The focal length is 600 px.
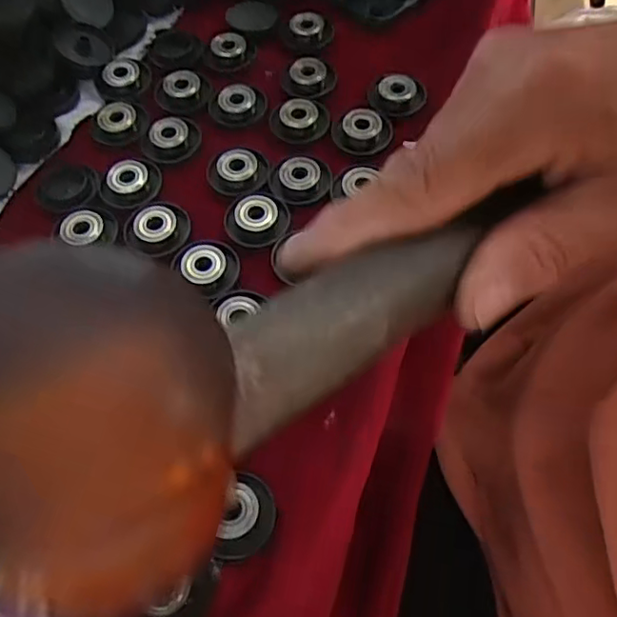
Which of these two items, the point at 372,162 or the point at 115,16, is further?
the point at 115,16

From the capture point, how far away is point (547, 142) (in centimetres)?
15.1

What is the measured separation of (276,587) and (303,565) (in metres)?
0.014

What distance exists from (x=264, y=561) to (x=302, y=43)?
0.946 feet

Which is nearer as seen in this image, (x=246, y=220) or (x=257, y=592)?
(x=257, y=592)

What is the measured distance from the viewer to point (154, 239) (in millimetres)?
296

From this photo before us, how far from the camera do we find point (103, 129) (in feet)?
1.083

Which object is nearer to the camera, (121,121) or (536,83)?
(536,83)

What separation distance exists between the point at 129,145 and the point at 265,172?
0.078 metres

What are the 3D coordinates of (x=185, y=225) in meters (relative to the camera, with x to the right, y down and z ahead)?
(-0.063, -0.043, 0.304)

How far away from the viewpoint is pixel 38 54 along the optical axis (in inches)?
13.38

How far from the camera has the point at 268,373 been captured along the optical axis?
134 millimetres

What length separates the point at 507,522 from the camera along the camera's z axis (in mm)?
314

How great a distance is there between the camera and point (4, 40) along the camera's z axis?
0.334 meters

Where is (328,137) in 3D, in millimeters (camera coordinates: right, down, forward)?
(11, -93, 326)

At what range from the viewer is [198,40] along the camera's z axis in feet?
1.202

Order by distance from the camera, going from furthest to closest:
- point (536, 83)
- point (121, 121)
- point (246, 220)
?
point (121, 121), point (246, 220), point (536, 83)

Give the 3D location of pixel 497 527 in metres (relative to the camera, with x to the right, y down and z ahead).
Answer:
(0.101, 0.118, 0.319)

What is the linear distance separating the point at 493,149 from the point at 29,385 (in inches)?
4.72

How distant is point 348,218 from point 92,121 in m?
0.227

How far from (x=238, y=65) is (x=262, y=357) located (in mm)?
274

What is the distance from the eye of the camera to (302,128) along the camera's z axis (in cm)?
32.8

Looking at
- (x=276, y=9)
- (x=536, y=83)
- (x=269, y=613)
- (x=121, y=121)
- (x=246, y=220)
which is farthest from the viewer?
(x=276, y=9)
